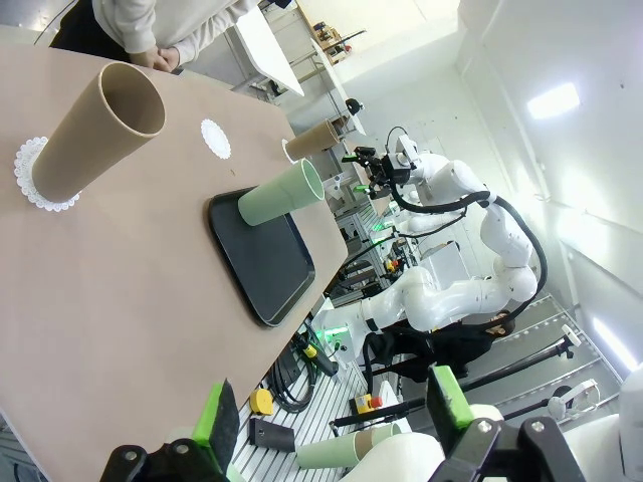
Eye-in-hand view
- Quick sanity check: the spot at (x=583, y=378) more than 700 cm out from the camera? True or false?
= false
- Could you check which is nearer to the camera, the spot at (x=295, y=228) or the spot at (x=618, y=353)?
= spot at (x=295, y=228)
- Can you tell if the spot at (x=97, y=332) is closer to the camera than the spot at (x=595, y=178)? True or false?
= true
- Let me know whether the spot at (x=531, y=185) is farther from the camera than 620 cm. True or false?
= false
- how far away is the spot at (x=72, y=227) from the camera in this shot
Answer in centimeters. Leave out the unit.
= 34
